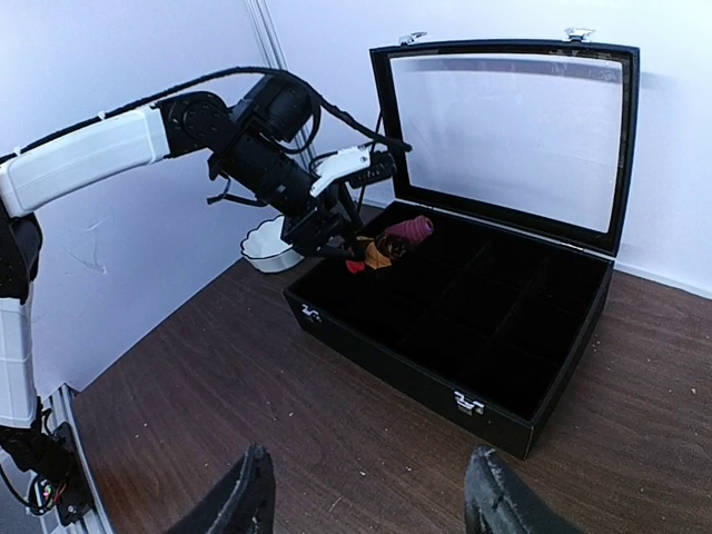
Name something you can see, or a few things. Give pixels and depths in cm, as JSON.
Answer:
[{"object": "dark wood table", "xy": [223, 389], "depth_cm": 47.9}]

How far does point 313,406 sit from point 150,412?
262 millimetres

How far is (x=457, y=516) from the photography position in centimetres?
28.8

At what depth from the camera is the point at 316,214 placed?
0.398 meters

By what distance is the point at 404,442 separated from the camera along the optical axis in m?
0.365

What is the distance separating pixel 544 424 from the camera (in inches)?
12.46

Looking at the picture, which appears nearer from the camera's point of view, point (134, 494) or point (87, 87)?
point (134, 494)

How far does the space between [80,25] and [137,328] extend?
584mm

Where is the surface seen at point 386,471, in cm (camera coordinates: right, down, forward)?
(2.6, 21.0, 34.4)

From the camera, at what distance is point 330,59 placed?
63.3 centimetres

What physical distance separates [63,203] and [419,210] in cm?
60.8

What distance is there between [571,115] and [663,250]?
0.775 feet

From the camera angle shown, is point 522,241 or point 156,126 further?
point 522,241

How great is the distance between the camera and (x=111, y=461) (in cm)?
40.8

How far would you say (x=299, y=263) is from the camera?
67.1cm

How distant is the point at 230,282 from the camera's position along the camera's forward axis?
68.3 centimetres

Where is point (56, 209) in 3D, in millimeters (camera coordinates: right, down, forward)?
(-525, -94, 497)

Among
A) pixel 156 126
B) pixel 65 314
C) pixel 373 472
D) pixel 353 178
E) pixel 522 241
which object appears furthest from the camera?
pixel 65 314
